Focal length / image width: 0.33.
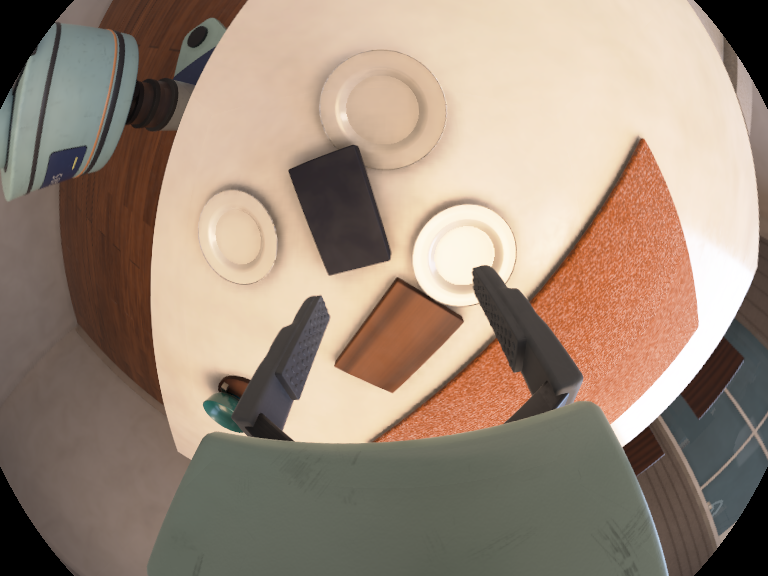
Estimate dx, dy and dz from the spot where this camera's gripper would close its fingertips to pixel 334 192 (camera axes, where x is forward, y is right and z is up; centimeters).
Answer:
(9.1, -5.4, 9.3)

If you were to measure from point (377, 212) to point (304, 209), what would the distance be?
72 mm

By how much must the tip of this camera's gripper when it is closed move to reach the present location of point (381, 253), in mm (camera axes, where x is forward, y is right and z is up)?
(118, -10, 38)

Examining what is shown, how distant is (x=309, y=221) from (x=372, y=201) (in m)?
0.066

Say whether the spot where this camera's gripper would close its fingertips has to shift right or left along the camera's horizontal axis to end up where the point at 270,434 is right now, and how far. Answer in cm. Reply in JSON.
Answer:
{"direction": "left", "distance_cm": 4.1}

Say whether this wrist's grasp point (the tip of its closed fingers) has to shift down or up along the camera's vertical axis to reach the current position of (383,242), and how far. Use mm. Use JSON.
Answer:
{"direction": "up", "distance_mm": 48}

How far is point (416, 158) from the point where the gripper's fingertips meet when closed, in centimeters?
15.0

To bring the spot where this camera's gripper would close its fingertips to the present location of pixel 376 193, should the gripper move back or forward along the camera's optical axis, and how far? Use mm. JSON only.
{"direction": "forward", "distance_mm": 114}

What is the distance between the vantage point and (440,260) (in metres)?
0.274

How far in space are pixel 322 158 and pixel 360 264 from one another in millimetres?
113

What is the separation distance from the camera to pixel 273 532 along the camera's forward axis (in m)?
0.024

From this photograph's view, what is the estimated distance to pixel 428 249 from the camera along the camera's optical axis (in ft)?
0.860

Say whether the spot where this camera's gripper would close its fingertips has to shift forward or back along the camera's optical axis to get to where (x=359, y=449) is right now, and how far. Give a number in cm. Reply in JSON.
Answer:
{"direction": "back", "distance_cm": 9.7}

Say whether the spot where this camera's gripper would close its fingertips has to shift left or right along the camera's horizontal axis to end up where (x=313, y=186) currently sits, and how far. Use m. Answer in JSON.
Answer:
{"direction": "left", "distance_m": 0.074}

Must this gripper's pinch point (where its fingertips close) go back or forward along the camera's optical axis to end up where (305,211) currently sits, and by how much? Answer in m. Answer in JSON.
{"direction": "forward", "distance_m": 0.102}

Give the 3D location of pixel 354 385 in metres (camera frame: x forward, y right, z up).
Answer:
(0.378, -0.046, -0.153)

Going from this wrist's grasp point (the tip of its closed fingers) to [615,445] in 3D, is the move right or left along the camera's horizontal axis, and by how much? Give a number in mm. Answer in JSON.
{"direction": "right", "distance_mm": 29}

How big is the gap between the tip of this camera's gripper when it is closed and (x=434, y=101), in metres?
0.168

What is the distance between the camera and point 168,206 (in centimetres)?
25.4

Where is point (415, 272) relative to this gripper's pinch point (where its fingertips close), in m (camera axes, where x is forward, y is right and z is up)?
(0.139, 0.027, 0.020)
